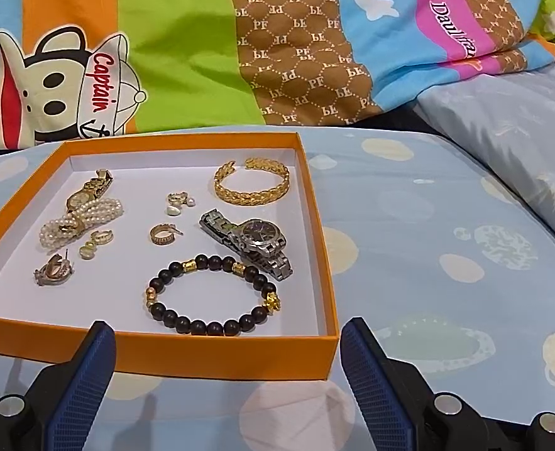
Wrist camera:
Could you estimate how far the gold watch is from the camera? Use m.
Depth: 0.273 m.
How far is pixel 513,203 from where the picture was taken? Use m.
I'd say 0.292 m.
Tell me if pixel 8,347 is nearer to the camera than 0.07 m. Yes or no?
No.
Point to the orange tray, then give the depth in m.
163,357, 0.152 m
